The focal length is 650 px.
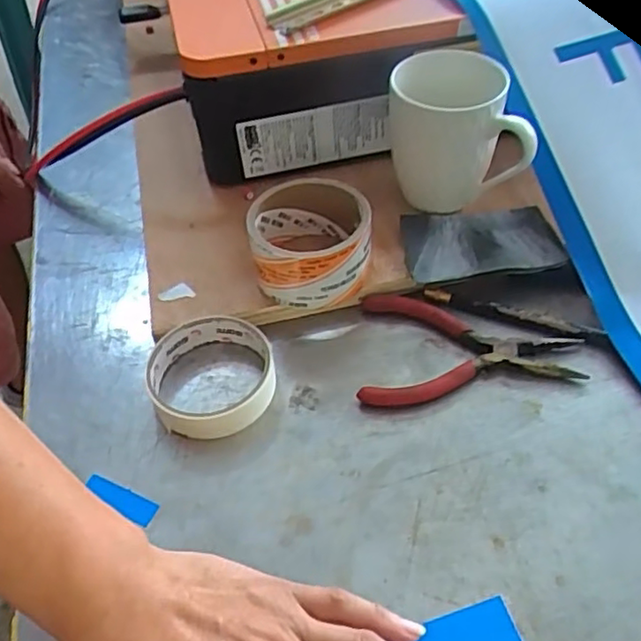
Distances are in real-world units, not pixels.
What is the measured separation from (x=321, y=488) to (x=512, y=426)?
125 mm

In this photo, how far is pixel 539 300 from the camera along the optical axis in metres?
0.47

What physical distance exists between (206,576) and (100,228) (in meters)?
0.34

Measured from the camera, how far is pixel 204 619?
304mm

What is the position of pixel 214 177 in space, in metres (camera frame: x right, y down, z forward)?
(-0.091, -0.124, 0.561)

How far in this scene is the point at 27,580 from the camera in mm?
282

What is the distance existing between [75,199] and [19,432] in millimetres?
332

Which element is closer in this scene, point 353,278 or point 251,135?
point 353,278

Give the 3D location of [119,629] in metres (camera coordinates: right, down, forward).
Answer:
(-0.090, 0.138, 0.289)

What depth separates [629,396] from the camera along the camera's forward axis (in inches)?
16.26

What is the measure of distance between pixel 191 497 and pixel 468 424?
17.6 centimetres

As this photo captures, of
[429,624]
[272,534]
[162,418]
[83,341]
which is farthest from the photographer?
[83,341]

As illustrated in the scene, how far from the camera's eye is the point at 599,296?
1.452ft

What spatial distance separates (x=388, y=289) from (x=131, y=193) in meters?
0.26

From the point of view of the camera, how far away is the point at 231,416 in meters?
0.40

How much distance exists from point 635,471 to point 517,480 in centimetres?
6.8

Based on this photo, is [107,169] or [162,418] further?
[107,169]

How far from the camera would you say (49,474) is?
30.0 cm

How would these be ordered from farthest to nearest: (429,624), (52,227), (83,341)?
(52,227), (83,341), (429,624)

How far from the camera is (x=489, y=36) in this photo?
50.5cm

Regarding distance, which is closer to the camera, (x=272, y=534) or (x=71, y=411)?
(x=272, y=534)

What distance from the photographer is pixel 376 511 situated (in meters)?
0.38

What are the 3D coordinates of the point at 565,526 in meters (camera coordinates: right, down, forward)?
(0.137, 0.116, 0.362)
